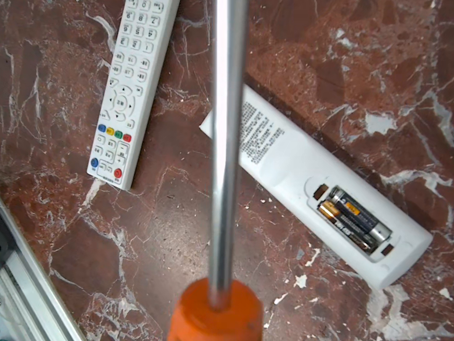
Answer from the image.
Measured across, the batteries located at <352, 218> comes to 2.2 centimeters.
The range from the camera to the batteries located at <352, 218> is 21.4 centimeters.
